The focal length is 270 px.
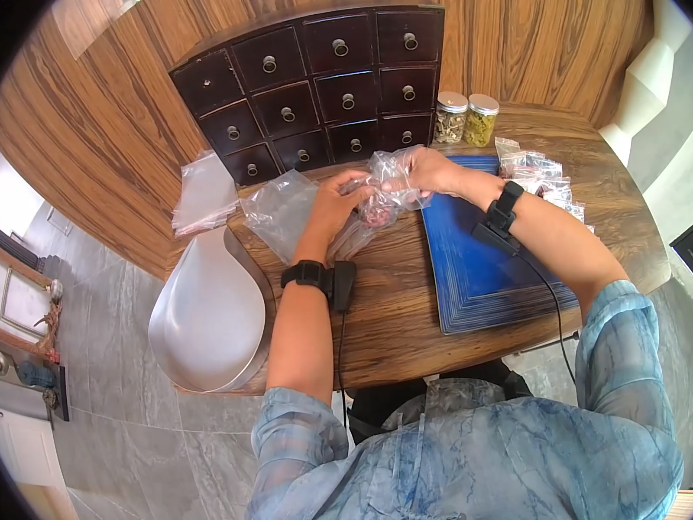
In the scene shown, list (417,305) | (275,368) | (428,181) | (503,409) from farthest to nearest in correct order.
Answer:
(417,305) > (428,181) > (275,368) > (503,409)

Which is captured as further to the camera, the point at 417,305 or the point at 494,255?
the point at 494,255

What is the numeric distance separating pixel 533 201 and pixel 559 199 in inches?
6.83

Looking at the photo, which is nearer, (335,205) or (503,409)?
(503,409)

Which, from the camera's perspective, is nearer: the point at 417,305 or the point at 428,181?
the point at 428,181

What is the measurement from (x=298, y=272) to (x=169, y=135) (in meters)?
0.639

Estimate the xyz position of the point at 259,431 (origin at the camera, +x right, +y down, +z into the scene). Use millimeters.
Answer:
(-101, 189, 241)

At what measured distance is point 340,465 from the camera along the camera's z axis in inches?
8.40

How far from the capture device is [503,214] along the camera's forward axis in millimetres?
275

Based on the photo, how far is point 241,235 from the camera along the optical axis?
47.0 centimetres

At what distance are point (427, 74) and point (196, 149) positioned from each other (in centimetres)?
66.0

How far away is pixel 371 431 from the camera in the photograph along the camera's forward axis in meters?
0.416

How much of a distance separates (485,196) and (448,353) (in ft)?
0.718

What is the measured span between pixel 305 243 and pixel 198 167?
0.415 metres

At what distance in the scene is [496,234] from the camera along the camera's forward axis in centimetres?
31.5

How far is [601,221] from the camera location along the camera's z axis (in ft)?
1.176

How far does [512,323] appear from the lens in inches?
13.06

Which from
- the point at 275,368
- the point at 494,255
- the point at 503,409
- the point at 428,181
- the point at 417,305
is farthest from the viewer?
the point at 494,255

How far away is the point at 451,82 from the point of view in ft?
1.898

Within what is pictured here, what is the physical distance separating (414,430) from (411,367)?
0.096m

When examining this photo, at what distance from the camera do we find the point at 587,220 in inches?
14.46

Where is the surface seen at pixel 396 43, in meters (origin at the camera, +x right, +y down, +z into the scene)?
(0.064, -0.308, 0.280)

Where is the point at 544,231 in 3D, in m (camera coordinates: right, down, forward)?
(0.223, -0.034, 0.239)
